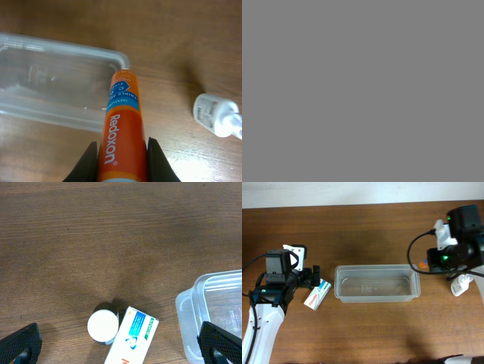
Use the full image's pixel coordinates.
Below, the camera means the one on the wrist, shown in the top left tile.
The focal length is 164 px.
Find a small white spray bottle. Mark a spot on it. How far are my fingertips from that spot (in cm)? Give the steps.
Where the fingertips would meet: at (112, 150), depth: about 9.5 cm
Small white spray bottle: at (223, 119), depth: about 25.1 cm
Forward = object depth - fingertip depth = 25.1 - 9.5 = 15.6 cm
Right of the fingertips: about 17.1 cm
Down from the fingertips: about 0.9 cm
Total distance = sqrt(forward^2 + right^2 + down^2) = sqrt(15.6^2 + 17.1^2 + 0.9^2) = 23.2 cm
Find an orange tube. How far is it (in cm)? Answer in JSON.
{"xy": [122, 116], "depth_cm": 9.5}
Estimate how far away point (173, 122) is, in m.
0.359
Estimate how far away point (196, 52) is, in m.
0.341
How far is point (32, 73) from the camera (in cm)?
37.4
